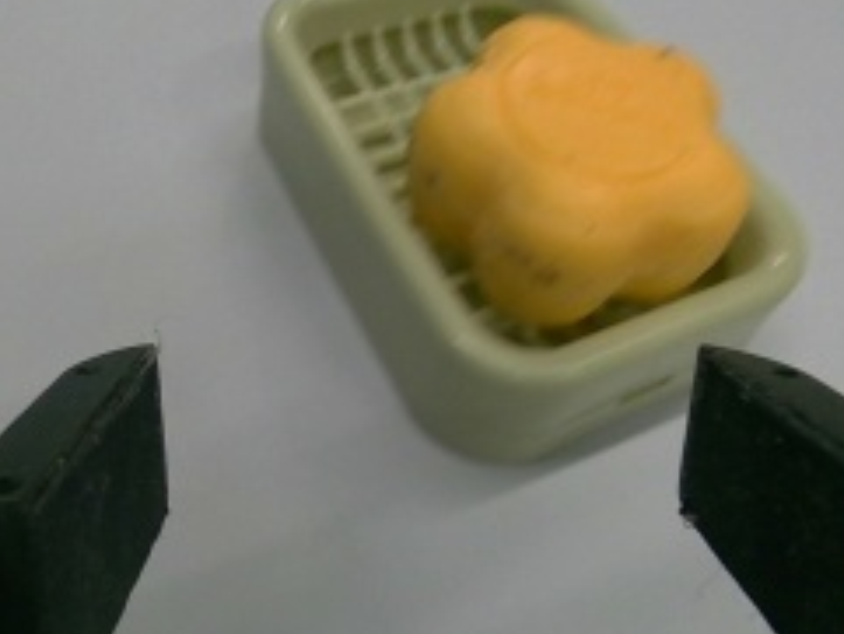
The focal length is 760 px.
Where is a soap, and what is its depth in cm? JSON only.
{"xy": [572, 169], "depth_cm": 14.8}
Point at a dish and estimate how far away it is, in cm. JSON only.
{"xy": [478, 366], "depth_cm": 14.0}
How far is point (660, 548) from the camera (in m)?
0.154
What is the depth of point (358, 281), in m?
0.169
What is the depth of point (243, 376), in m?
0.168
